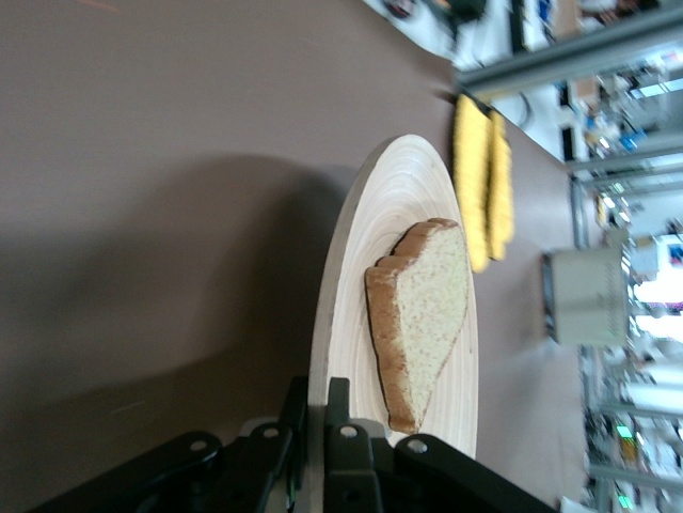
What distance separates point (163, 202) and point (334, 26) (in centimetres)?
22.2

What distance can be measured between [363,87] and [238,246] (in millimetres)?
206

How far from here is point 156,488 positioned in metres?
0.095

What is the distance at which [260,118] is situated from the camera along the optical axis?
0.259 metres

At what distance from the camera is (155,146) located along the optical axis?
7.85 inches

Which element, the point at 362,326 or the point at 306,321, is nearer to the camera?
the point at 362,326

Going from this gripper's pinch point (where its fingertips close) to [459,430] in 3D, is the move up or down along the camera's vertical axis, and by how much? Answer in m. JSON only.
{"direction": "down", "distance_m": 0.081}

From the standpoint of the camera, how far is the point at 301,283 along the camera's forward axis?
281mm

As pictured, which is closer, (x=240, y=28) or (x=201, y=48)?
(x=201, y=48)

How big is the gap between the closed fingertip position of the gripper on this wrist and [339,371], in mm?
37

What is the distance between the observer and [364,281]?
8.99 inches

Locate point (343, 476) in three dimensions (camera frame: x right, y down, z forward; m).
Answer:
(0.000, 0.048, 0.092)

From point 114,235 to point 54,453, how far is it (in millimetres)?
89

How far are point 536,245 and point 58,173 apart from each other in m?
1.009

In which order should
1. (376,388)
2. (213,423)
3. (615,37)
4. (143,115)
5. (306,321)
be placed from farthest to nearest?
(615,37), (306,321), (376,388), (213,423), (143,115)

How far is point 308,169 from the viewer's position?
29.6 centimetres

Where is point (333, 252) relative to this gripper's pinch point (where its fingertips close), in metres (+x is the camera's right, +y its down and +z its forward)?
(0.006, -0.066, 0.008)

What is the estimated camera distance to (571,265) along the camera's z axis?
1013 mm

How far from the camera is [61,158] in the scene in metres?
0.166

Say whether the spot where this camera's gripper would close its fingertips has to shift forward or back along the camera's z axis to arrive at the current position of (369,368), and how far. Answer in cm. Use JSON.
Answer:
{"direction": "forward", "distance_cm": 7.2}

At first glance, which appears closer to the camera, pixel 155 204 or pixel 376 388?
pixel 155 204

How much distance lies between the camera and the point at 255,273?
0.813 ft

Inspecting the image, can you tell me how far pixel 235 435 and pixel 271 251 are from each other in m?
0.108

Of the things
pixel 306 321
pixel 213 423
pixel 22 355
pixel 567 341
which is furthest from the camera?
pixel 567 341

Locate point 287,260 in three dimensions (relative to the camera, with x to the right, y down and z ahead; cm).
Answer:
(-3.7, -0.1, 27.1)

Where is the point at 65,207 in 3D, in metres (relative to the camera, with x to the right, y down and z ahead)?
(-0.113, -0.021, 0.166)

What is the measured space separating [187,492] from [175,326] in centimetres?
10.9
